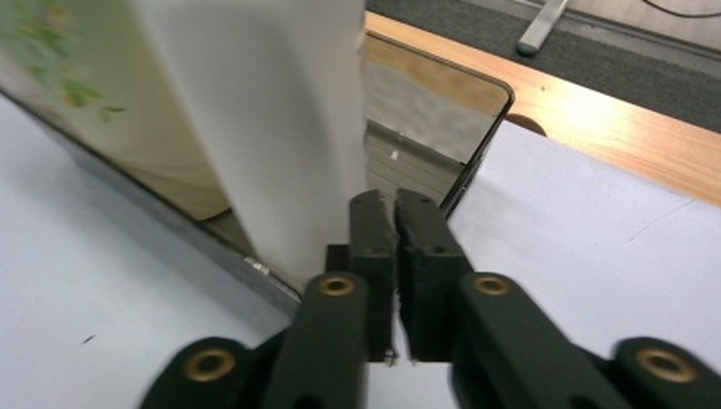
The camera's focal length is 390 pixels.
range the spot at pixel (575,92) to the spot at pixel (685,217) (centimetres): 13.7
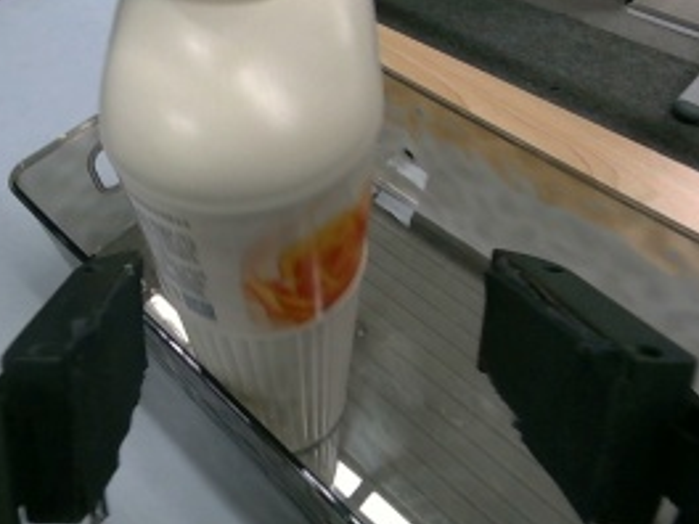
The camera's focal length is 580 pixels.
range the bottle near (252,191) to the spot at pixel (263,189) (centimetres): 0.2
